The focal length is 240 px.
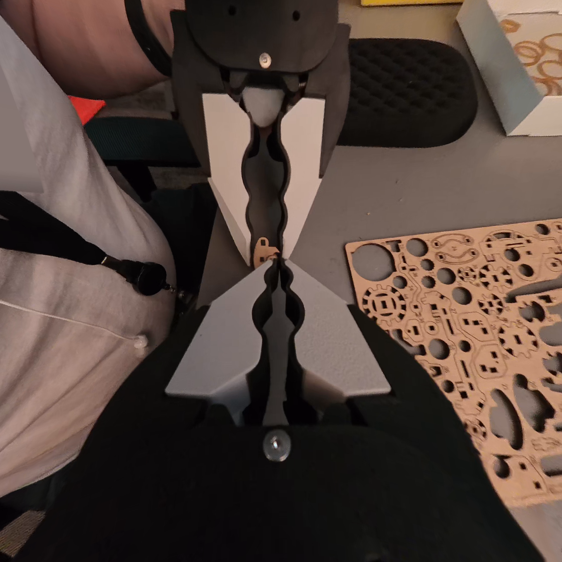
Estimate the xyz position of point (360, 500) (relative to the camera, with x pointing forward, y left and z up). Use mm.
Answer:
(43, -14, -40)

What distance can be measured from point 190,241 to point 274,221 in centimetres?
20.3

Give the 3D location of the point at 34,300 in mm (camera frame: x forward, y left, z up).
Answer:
(145, 152, -12)

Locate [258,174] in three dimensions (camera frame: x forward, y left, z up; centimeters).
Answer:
(21.0, 2.0, 9.5)

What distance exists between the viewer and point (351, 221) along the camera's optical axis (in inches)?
7.51

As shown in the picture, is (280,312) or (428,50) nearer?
(280,312)

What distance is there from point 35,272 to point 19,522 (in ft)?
1.922

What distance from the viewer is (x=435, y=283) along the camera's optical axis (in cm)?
16.9

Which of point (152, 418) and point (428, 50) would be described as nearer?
point (152, 418)

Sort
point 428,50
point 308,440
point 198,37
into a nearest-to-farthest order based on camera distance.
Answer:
1. point 308,440
2. point 198,37
3. point 428,50

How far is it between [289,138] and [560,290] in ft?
0.681

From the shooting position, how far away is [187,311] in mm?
284

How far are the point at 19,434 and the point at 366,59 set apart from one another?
412 mm

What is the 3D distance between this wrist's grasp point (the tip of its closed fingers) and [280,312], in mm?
39

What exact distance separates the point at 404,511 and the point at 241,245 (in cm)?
14.7

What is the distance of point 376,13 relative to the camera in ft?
0.927

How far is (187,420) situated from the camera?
58mm

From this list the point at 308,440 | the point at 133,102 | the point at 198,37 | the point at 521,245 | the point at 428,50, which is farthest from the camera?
the point at 133,102

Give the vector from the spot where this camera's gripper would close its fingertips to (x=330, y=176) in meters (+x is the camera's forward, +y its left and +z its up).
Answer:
(0.053, -0.044, 0.078)

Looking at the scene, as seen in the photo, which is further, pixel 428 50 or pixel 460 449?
pixel 428 50

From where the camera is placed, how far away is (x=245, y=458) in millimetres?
48

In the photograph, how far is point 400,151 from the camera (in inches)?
8.35

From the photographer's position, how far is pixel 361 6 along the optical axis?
0.289 m

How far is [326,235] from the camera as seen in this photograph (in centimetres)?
18.8

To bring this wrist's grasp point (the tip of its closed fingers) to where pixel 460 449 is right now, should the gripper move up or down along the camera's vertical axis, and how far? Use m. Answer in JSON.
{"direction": "down", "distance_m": 0.051}

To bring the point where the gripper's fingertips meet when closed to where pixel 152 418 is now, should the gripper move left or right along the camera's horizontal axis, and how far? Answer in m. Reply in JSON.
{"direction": "left", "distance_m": 0.030}

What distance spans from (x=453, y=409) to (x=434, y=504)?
26 millimetres
